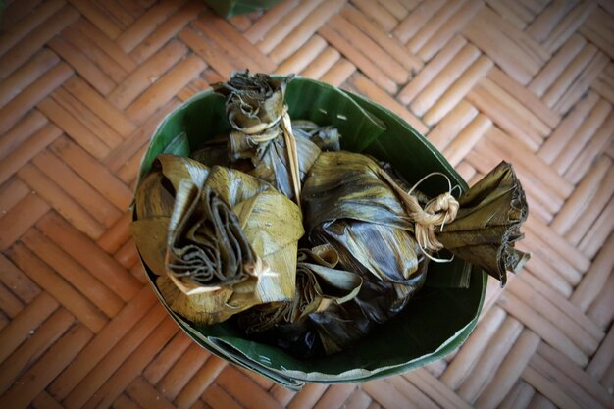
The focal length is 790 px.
The tied leaf bundle at (403, 233) and point (275, 113) sit about 88 mm from each other.
Of the tied leaf bundle at (403, 233) and the wrapped leaf parcel at (216, 237), the one sitting further away is the tied leaf bundle.
The straight-line distance between the leaf stem tie at (428, 214) and the wrapped leaf parcel at (216, 237) is 114 mm.
The real-world distance between point (486, 96) and point (399, 201) is approximately 159 mm.
The distance from the camera to the leaf stem tie at (428, 214) is 386 mm.
Of point (486, 96) and point (399, 201), nearest the camera position is point (399, 201).
Point (275, 113) sits 385 mm from the camera.
